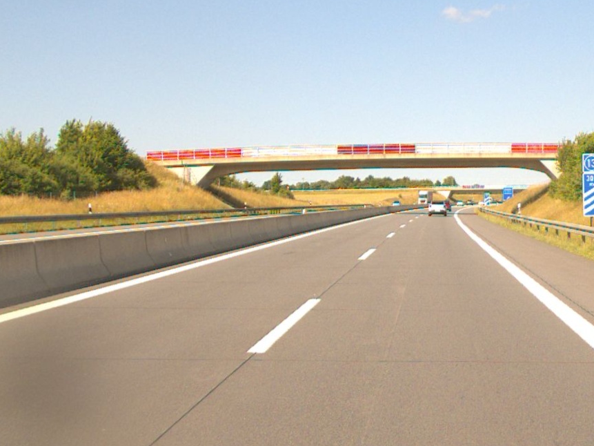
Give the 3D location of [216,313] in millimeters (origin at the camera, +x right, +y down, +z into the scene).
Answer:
(-1056, 1142, 15160)

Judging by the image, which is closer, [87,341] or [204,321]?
[87,341]

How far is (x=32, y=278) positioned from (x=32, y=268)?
0.76 feet

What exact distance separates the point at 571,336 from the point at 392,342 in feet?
6.92

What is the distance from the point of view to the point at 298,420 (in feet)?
25.6

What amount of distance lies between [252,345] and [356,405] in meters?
3.54

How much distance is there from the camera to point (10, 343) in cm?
1221

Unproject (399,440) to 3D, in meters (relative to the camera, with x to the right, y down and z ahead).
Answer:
(0.66, 1.33, 7.15)

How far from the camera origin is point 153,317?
14732 mm

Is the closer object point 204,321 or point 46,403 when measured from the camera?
point 46,403

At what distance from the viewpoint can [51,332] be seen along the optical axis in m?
13.1

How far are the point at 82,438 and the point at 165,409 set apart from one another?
41.0 inches

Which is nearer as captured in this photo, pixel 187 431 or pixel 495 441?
pixel 495 441

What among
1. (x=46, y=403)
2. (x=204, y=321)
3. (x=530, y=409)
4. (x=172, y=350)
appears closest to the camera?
(x=530, y=409)

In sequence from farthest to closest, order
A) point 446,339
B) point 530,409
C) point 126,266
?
point 126,266
point 446,339
point 530,409

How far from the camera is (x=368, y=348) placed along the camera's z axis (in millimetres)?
11543

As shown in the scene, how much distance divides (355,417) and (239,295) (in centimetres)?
1012

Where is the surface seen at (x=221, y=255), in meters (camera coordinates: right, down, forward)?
(-1.95, 0.79, 29.96)

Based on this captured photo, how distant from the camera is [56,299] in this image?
17.2 m

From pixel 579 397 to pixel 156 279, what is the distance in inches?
541

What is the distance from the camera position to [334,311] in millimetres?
15311

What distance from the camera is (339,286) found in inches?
773

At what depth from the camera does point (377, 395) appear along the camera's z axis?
870 cm
